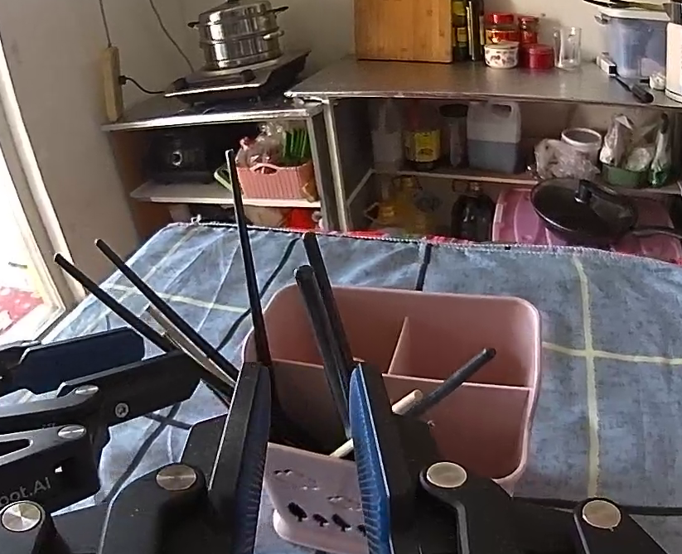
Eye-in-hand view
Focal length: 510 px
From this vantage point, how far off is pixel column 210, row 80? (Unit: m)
The camera is 1.337 metres from pixel column 210, row 80.
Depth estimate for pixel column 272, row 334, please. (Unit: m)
Pixel column 272, row 334 sits about 0.287 metres away.
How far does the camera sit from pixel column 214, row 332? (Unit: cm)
Around 49.7 centimetres.
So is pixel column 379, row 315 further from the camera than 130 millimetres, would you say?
yes
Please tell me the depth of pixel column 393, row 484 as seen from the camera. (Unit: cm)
Somewhere near 8.3 centimetres.
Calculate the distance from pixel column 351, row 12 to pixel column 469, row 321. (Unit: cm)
Around 151.0 centimetres.
